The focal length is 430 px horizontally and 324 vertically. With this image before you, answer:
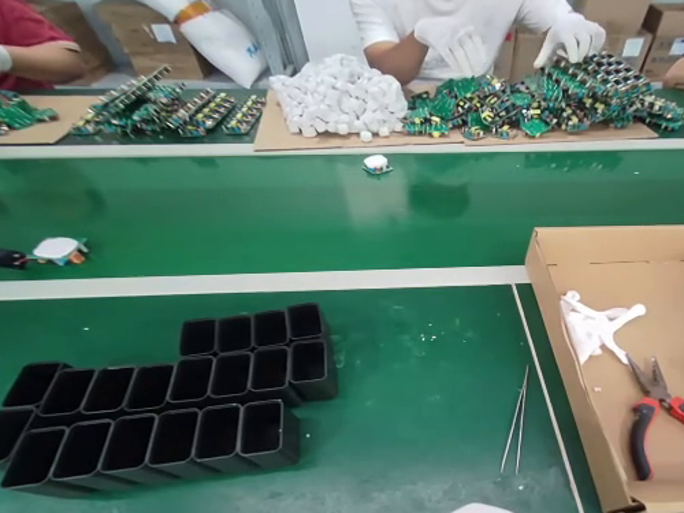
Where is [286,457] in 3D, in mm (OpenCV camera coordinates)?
(-50, 224, 354)

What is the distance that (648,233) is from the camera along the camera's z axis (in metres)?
0.547

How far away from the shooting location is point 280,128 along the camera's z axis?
0.955 meters

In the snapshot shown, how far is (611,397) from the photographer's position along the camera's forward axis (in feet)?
1.128

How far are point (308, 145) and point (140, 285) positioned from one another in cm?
46.6

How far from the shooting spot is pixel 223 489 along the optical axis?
1.150 ft

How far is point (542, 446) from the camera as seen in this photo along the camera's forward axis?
31.9 centimetres

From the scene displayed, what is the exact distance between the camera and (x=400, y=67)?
99.3cm

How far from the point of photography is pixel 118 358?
43.1 centimetres

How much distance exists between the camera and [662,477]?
0.889 feet

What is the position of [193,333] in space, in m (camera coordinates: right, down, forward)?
(-0.136, 0.098, 0.441)

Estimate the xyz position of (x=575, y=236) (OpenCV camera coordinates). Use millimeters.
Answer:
(309, -41, 550)

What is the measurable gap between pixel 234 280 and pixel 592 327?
43.7cm

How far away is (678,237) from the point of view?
0.527 metres
